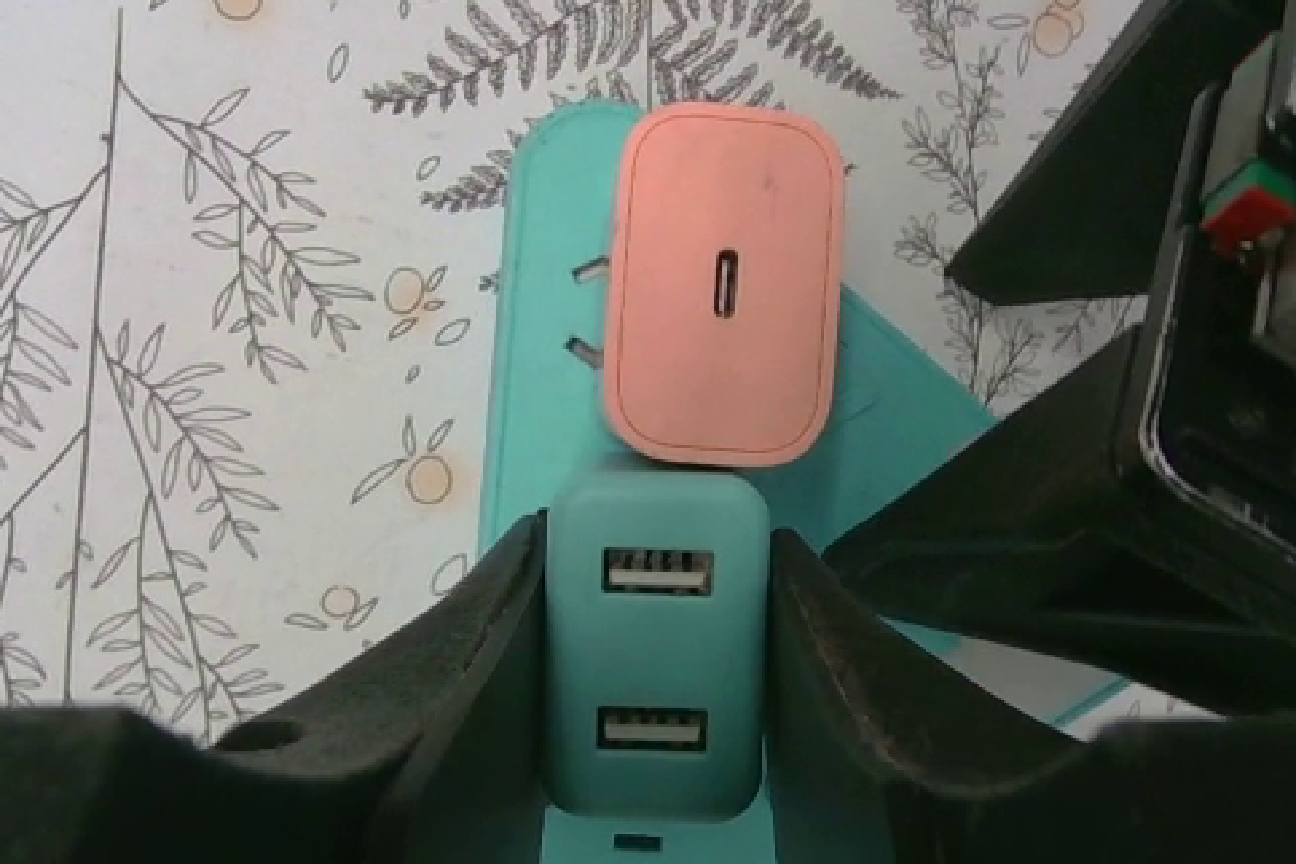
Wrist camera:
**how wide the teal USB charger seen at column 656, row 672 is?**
1.0in

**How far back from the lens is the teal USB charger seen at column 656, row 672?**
4.7in

